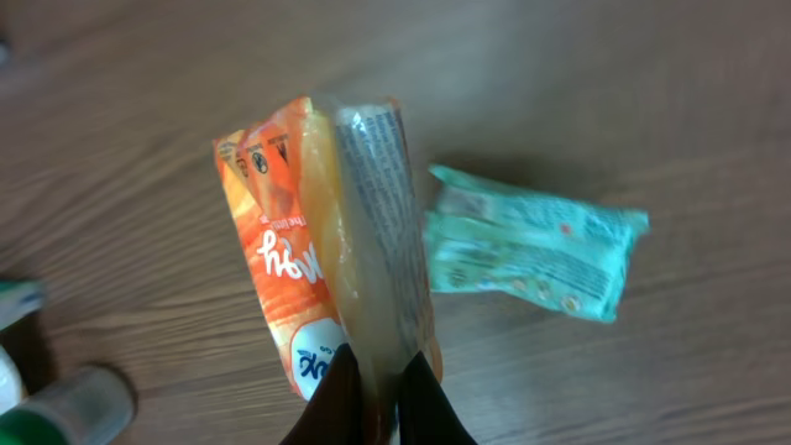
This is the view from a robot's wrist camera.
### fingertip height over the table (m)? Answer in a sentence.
The drop is 0.180 m.

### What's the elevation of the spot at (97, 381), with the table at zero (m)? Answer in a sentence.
It's 0.020 m up.

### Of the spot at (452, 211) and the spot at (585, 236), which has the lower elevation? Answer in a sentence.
The spot at (452, 211) is lower.

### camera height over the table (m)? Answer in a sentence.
The camera is at 0.263 m.

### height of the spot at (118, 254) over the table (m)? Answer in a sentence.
It's 0.000 m up.

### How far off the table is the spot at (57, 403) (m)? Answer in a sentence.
Its height is 0.051 m.

